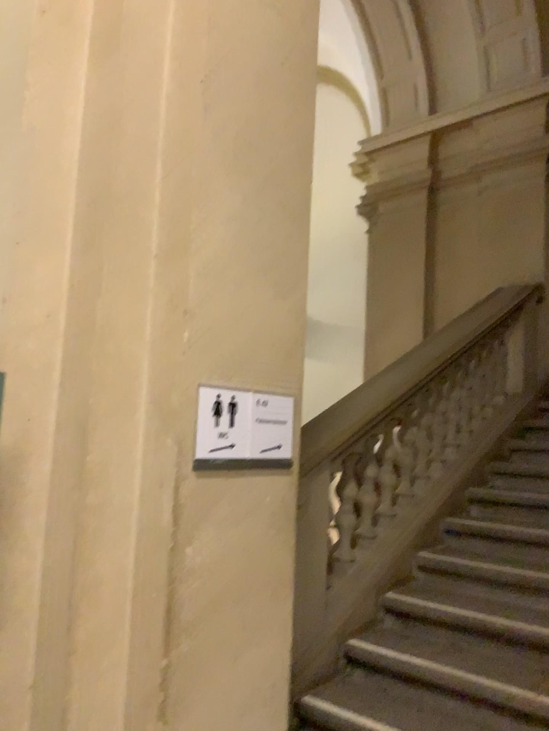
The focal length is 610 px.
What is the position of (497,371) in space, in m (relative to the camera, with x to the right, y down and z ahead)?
(1.68, 0.06, 4.63)

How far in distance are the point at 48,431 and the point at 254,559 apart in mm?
727

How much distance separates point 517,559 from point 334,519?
96 centimetres

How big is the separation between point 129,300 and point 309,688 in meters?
1.85

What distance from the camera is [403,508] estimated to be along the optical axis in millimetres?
3510

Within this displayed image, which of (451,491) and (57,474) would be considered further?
(451,491)

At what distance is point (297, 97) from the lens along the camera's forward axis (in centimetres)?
214

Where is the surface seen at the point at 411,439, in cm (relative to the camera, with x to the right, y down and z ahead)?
(82, 46, 371)

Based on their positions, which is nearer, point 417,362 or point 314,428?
point 314,428

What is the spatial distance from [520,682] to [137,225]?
2228 millimetres

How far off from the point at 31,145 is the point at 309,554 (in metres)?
1.92

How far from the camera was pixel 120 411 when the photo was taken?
1728 mm

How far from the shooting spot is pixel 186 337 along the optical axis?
1.73 meters

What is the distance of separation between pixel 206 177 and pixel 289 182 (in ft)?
1.27

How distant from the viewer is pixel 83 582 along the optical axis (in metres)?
1.61

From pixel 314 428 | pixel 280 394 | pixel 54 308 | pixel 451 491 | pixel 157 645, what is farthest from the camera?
pixel 451 491

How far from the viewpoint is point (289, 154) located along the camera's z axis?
2.09 meters

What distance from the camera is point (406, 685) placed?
2.63m

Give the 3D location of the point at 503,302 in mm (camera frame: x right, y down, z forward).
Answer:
(1678, -448, 4523)

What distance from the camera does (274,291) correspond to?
2008 millimetres

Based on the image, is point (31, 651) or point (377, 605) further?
point (377, 605)

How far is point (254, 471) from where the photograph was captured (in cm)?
189

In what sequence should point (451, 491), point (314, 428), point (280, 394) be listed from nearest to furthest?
1. point (280, 394)
2. point (314, 428)
3. point (451, 491)
